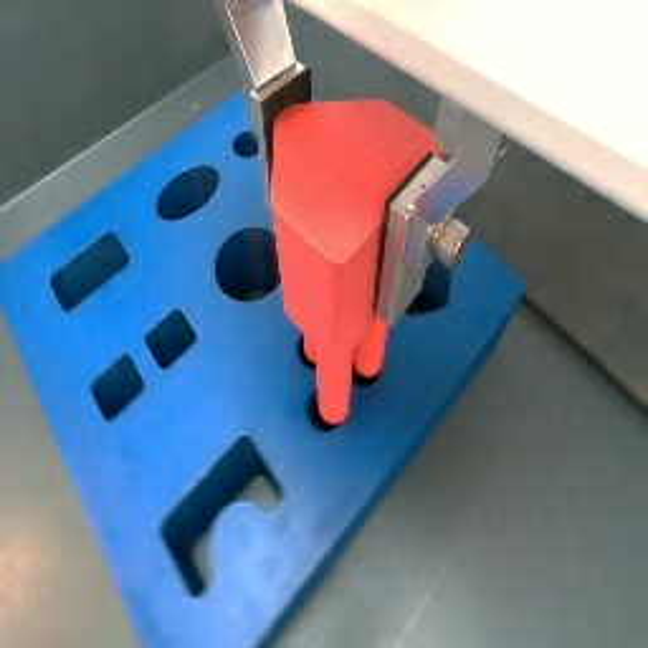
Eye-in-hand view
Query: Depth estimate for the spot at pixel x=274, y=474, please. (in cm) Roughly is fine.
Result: roughly 18 centimetres
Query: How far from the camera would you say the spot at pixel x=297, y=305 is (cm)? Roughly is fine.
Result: roughly 13 centimetres
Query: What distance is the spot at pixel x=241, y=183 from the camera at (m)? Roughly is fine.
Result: roughly 0.26 metres
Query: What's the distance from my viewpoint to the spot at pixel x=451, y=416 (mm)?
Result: roughly 245 millimetres
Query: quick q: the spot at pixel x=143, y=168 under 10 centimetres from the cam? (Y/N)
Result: N
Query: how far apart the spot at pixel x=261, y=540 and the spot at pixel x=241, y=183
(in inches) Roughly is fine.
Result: roughly 7 inches
